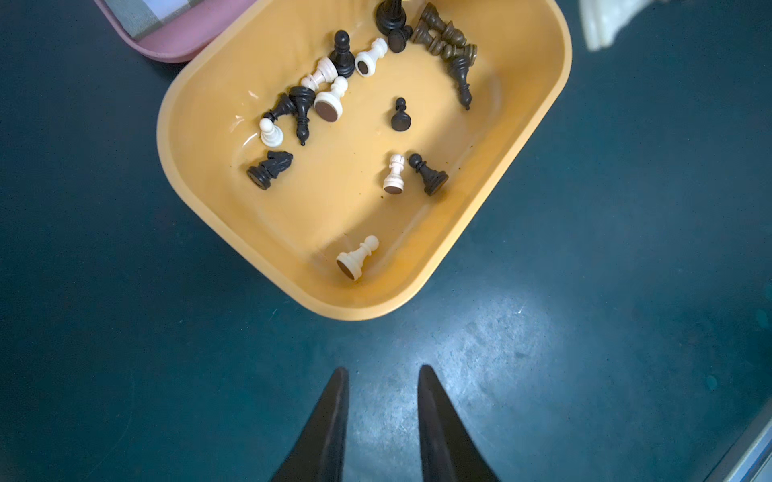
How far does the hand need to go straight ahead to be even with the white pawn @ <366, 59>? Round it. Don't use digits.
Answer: Seven inches
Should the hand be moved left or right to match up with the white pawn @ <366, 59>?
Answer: Left
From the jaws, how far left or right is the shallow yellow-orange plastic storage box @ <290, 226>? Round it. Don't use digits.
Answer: Left three inches
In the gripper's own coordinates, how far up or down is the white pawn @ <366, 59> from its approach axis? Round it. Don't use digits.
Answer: Up four inches
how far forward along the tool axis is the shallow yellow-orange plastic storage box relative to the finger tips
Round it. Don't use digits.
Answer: Five inches
